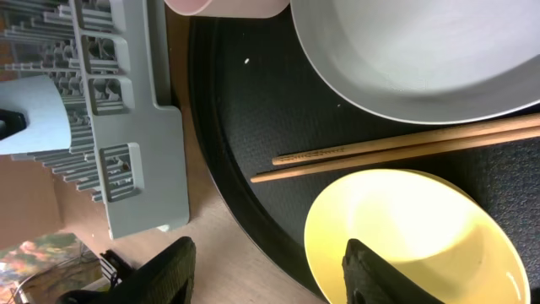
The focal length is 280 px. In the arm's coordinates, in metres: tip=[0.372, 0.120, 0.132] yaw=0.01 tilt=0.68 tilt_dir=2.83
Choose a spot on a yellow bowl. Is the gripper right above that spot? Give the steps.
Yellow bowl: at (398, 209)
Spot straight below the gripper: (364, 179)
Gap right in the picture ≈ 0.016 m
Gap up in the picture ≈ -0.029 m
Picture right, in the arm's axes = (cos(yaw), sin(yaw)) = (cos(0.01), sin(0.01)) = (1.000, 0.010)
Picture up, in the arm's axes = (-sin(yaw), cos(yaw)) = (-0.010, 1.000)
Move = gap right × picture right + gap up × picture up = 0.016 × (1.000, 0.010) + (-0.029) × (-0.010, 1.000) = (0.016, -0.029) m
Target = tip + move = (0.372, 0.120) + (0.016, -0.029) = (0.388, 0.091) m
Distance to move = √(0.016² + (-0.029)²) = 0.033 m
Lined up (within 0.02 m)? 0.033 ≥ 0.02, so no
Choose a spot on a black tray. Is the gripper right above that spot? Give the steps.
Black tray: at (271, 113)
Spot straight below the gripper: (364, 179)
Gap right in the picture ≈ -0.102 m
Gap up in the picture ≈ 0.032 m
Picture right, in the arm's axes = (cos(yaw), sin(yaw)) = (cos(0.01), sin(0.01)) = (1.000, 0.010)
Picture up, in the arm's axes = (-sin(yaw), cos(yaw)) = (-0.010, 1.000)
Move = gap right × picture right + gap up × picture up = -0.102 × (1.000, 0.010) + 0.032 × (-0.010, 1.000) = (-0.102, 0.031) m
Target = tip + move = (0.372, 0.120) + (-0.102, 0.031) = (0.270, 0.151) m
Distance to move = √((-0.102)² + 0.031²) = 0.107 m
Lined up (within 0.02 m)? 0.107 ≥ 0.02, so no
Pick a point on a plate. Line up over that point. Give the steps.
Plate: at (430, 62)
Spot straight below the gripper: (364, 179)
Gap right in the picture ≈ 0.024 m
Gap up in the picture ≈ 0.072 m
Picture right, in the arm's axes = (cos(yaw), sin(yaw)) = (cos(0.01), sin(0.01)) = (1.000, 0.010)
Picture up, in the arm's axes = (-sin(yaw), cos(yaw)) = (-0.010, 1.000)
Move = gap right × picture right + gap up × picture up = 0.024 × (1.000, 0.010) + 0.072 × (-0.010, 1.000) = (0.023, 0.072) m
Target = tip + move = (0.372, 0.120) + (0.023, 0.072) = (0.395, 0.192) m
Distance to move = √(0.023² + 0.072²) = 0.076 m
Lined up before moving (within 0.02 m)? 0.076 ≥ 0.02, so no
